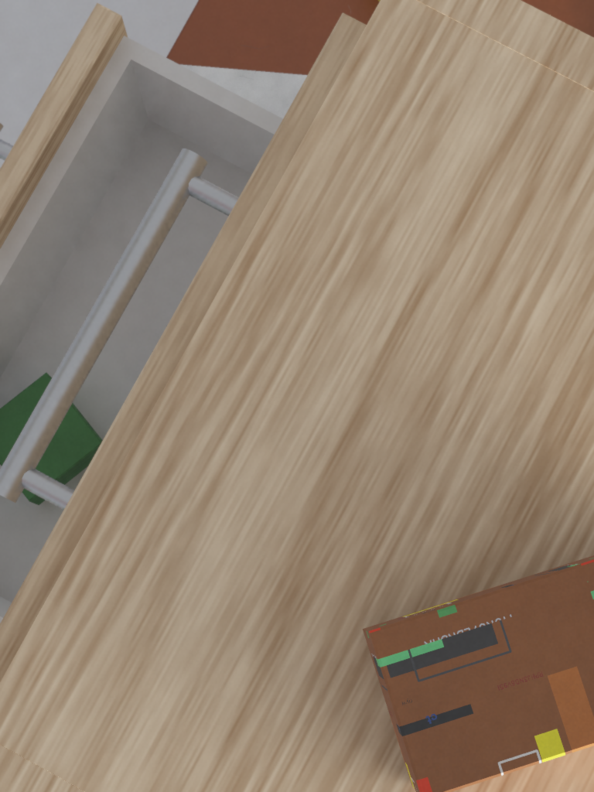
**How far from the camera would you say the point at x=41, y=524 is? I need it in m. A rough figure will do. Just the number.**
0.72

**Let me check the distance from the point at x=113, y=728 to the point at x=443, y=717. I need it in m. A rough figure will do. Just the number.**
0.11

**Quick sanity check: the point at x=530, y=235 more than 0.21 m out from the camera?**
yes

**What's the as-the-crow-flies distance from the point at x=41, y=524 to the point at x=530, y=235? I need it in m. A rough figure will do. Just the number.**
0.32

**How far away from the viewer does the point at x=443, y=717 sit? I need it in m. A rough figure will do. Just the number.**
0.43

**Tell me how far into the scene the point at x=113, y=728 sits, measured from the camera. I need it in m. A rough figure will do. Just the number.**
0.47

